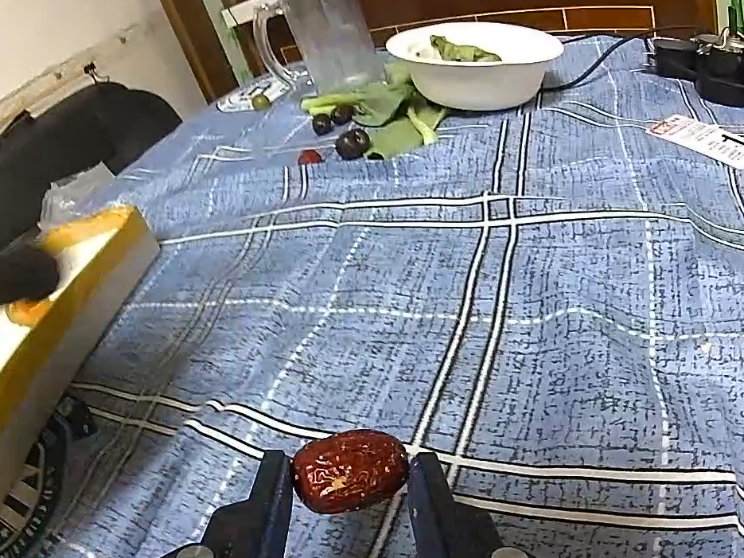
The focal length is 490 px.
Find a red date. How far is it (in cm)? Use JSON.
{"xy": [351, 482], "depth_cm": 11.1}
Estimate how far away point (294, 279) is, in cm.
27.0
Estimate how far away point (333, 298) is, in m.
0.250
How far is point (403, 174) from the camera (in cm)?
31.5
